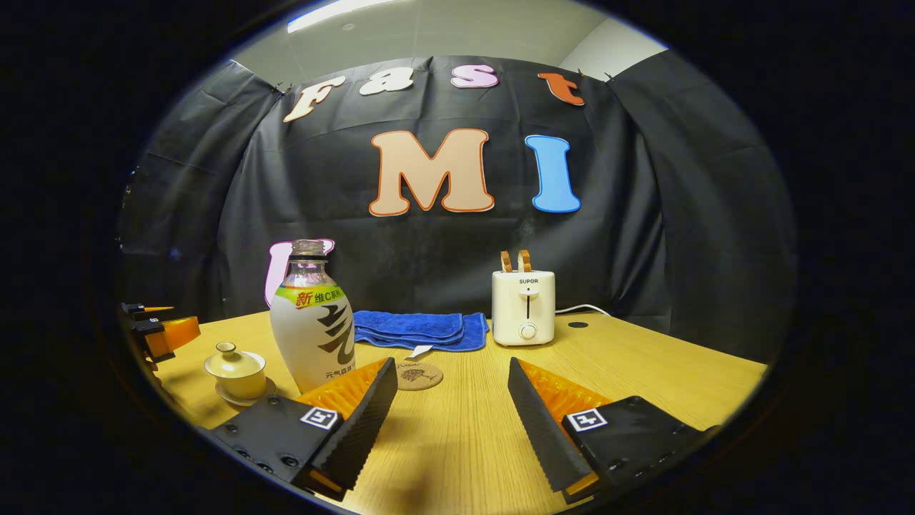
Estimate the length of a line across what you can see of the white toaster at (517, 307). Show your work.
Actual size ≈ 14.0 cm
Endpoints: (492, 308), (555, 307)
Size in the image = √((555 − 492)² + (308 − 307)²) = 63 px
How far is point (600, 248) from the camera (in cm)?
73.5
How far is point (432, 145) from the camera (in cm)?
65.8
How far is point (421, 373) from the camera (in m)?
0.338
